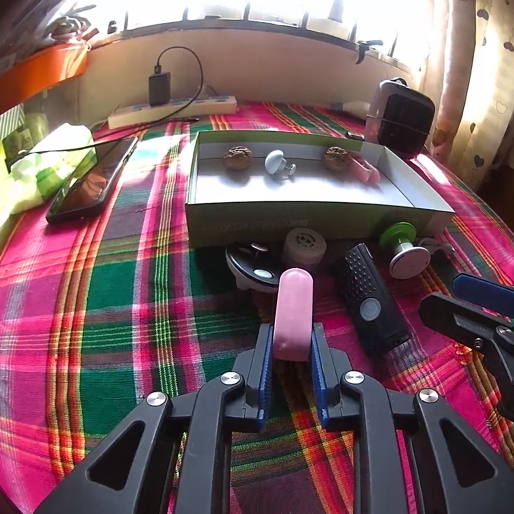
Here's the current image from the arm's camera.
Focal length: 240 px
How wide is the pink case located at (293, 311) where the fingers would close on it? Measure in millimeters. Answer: 17 mm
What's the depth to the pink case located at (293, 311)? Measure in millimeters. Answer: 114 mm
